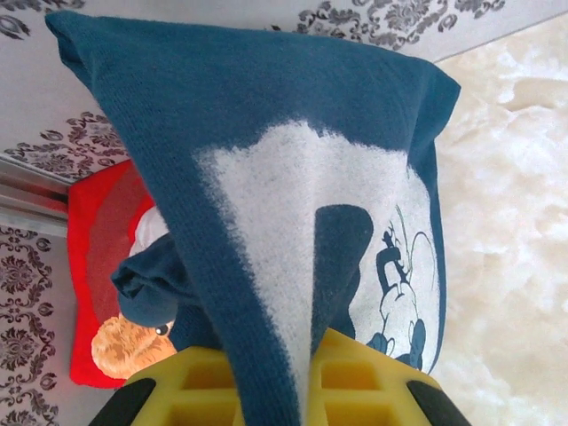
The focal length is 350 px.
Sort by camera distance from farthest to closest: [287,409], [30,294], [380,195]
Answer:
[30,294]
[380,195]
[287,409]

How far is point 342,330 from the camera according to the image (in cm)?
10.5

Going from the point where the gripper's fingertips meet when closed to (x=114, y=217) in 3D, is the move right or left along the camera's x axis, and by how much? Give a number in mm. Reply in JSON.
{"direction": "left", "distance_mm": 142}

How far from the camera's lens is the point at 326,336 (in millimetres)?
83

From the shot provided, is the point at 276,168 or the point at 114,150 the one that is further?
the point at 114,150

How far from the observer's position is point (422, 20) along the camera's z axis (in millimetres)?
243

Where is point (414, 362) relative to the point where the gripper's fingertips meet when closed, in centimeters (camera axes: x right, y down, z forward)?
(5.4, 2.5, 4.6)

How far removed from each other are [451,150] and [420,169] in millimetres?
94

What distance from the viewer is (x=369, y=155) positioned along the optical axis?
98 mm

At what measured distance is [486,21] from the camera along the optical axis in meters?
0.26

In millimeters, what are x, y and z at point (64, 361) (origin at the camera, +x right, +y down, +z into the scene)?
(-187, 127, 302)

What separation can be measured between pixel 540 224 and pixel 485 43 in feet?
0.50

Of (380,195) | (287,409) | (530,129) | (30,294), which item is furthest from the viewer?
(30,294)

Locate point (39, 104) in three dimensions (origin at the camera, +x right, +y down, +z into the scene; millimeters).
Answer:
(-158, -74, 228)

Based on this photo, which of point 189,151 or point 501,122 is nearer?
point 189,151

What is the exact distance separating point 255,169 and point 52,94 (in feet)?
0.73

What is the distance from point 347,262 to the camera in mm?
82

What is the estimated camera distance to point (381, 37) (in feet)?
0.82

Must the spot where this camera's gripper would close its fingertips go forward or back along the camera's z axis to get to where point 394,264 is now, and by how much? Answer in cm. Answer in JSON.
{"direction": "forward", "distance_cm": 4.9}

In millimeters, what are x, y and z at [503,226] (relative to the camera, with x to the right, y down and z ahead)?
(163, 8, 250)

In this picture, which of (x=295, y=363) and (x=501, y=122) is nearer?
(x=295, y=363)

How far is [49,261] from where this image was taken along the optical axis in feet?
1.05

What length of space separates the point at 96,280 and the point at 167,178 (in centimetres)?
28.3

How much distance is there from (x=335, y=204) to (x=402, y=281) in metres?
0.08

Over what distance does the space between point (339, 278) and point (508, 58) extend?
0.29 metres

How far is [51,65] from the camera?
20.4cm

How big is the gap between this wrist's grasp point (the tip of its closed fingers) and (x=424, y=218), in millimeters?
126
